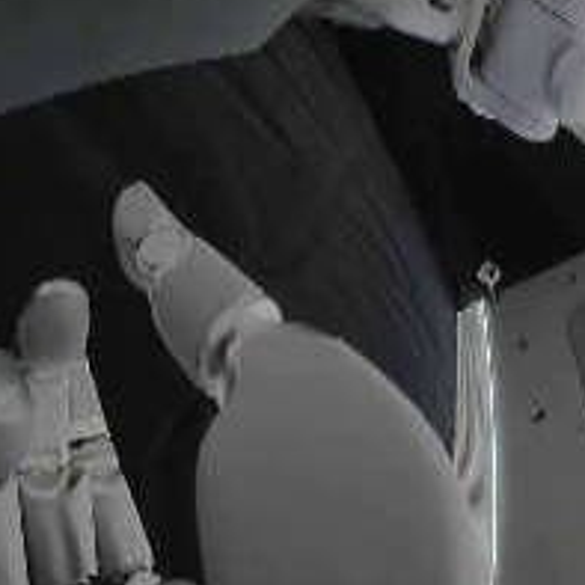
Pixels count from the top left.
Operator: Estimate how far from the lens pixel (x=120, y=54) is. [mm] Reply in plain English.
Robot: 368 millimetres from the camera.
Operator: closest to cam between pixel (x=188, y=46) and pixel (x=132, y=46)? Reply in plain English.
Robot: It looks like pixel (x=132, y=46) is nearer.
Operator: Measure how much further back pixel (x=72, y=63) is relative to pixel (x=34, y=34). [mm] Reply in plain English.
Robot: Roughly 78 millimetres.
